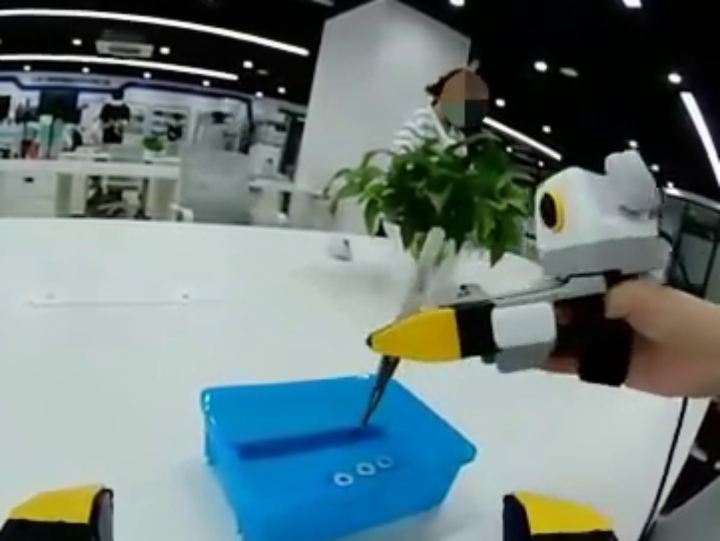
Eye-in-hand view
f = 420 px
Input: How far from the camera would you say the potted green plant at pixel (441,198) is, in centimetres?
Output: The camera is 69.1 centimetres from the potted green plant at pixel (441,198).
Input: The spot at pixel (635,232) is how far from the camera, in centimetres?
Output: 20.2 centimetres or so.
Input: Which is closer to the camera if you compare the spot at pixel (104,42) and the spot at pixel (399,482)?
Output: Looks like the spot at pixel (399,482).
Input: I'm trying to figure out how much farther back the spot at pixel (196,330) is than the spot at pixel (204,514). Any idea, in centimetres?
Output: That's about 25.8 centimetres.
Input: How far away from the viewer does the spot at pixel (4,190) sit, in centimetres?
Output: About 178.8 centimetres from the camera.
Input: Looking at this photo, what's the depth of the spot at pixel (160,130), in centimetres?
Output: Its depth is about 450.7 centimetres.
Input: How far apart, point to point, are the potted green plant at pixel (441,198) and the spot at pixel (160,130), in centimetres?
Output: approx 484.9 centimetres
